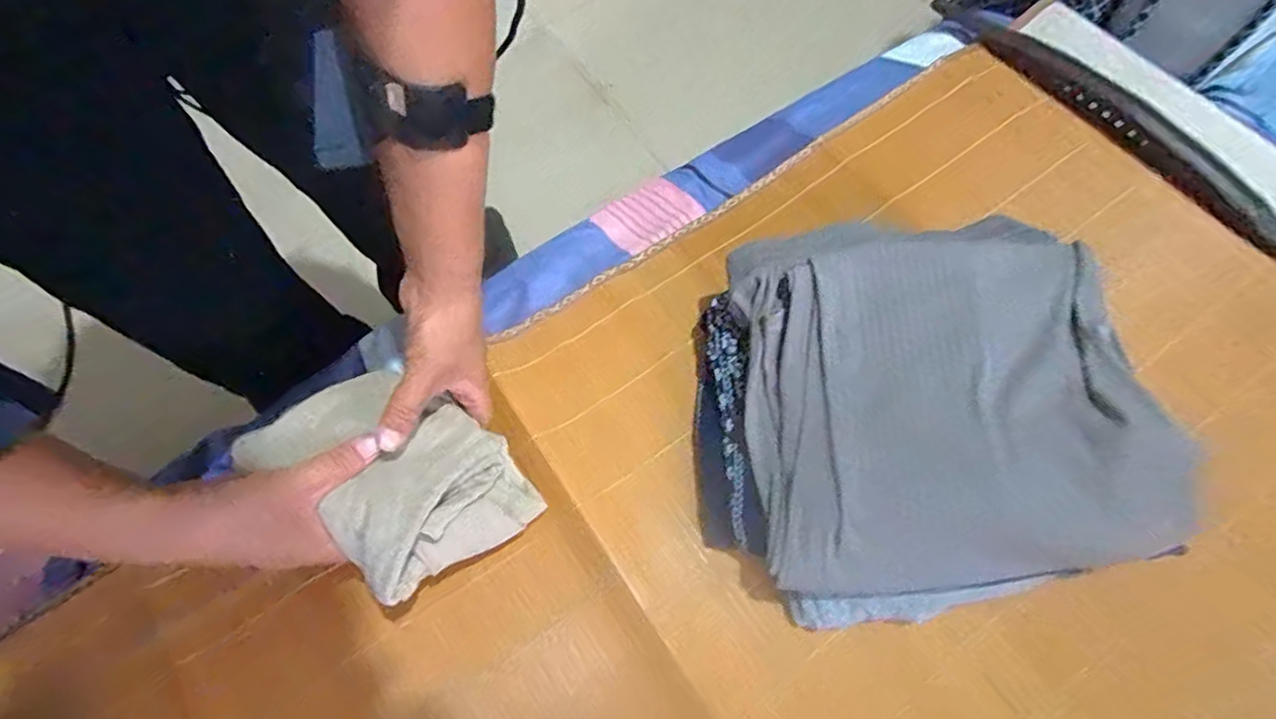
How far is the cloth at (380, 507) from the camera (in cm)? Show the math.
Edges: (231, 448), (545, 509)
Physical span ≈ 23.7 cm
Span in the image = √((545 − 231)² + (509 − 448)²) = 320 px
Focal length ≈ 590 px
Depth = focal length × physical span / span in the image = 590 × 23.7 / 320 = 43.7 cm
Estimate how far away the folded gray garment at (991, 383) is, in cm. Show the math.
Edges: (747, 449), (1197, 449)
Physical span ≈ 34.0 cm
Span in the image = 1197 − 747 = 450 px
Depth = focal length × physical span / span in the image = 590 × 34.0 / 450 = 44.6 cm
